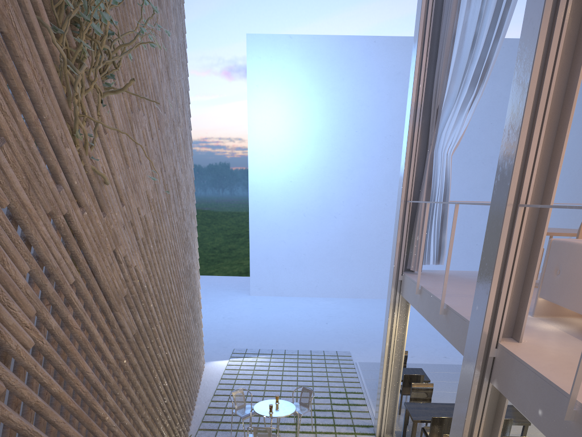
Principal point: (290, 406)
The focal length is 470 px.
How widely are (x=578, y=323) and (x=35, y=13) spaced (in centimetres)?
225

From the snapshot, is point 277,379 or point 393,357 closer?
point 393,357

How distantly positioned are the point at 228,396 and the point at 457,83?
10.4 feet

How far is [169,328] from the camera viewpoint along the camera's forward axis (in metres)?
3.24

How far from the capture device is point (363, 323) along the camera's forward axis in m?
7.80

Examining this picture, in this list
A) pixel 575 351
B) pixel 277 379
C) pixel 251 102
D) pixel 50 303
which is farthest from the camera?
pixel 251 102

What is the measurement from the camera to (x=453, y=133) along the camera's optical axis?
3.14 metres

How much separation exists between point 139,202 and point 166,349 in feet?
3.19

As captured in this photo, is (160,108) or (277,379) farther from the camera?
(277,379)

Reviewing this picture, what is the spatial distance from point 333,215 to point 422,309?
22.8 ft

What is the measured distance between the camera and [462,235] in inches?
363

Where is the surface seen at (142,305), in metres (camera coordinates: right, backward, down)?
(-0.77, -2.43, -0.52)

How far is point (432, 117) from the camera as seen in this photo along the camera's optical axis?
304 cm

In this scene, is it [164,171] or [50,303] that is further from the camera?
[164,171]

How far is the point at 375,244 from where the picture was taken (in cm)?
931

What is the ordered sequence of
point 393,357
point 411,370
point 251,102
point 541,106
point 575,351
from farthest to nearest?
point 251,102 → point 411,370 → point 393,357 → point 575,351 → point 541,106

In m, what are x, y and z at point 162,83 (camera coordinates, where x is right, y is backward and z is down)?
(-0.83, -3.02, -2.09)

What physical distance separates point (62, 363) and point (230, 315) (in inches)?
275

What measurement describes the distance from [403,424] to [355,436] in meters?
0.42

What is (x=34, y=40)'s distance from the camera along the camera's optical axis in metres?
1.22

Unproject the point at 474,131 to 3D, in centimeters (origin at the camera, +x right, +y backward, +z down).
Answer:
(334, -849, -500)

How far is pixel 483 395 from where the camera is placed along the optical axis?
1.88m

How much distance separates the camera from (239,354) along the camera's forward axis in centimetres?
612
